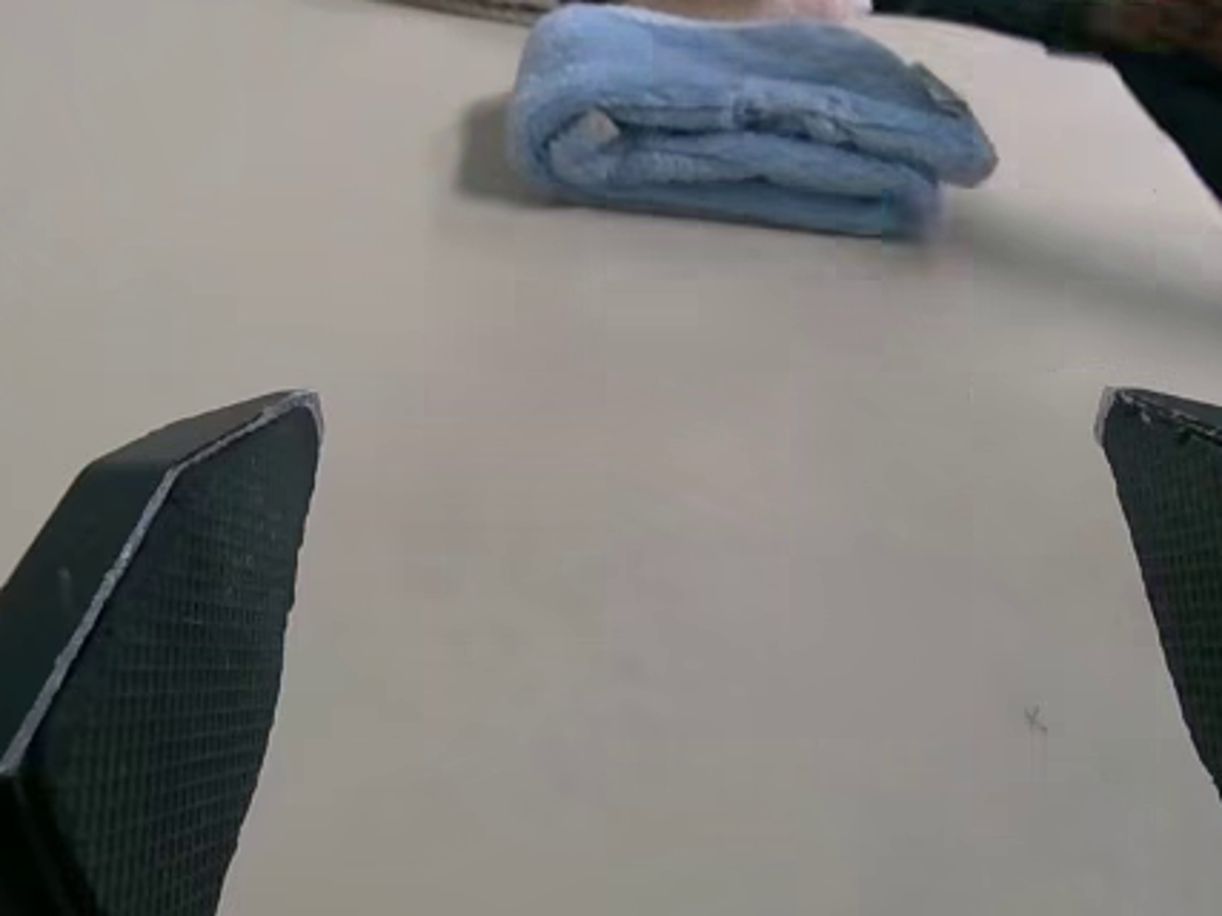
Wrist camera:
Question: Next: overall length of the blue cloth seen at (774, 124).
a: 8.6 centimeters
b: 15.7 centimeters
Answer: b

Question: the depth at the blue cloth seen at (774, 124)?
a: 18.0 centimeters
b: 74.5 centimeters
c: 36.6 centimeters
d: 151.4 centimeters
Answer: c

